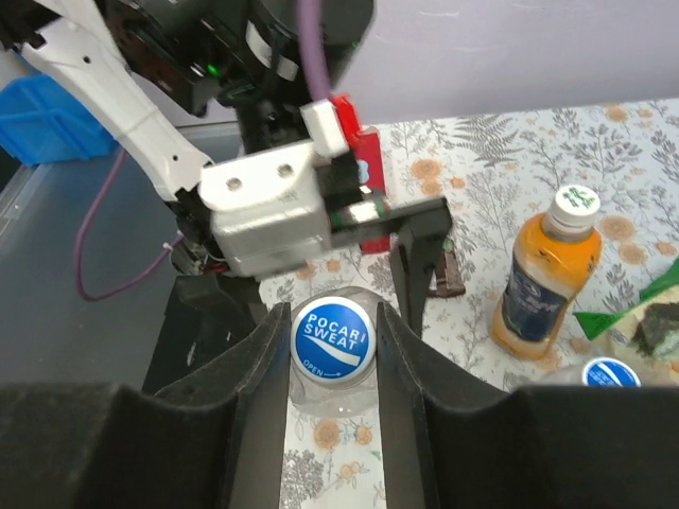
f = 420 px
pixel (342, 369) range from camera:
5 inches
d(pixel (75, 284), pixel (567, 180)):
29 inches
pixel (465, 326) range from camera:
19 inches
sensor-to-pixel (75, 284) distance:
25 inches
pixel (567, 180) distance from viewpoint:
23 inches
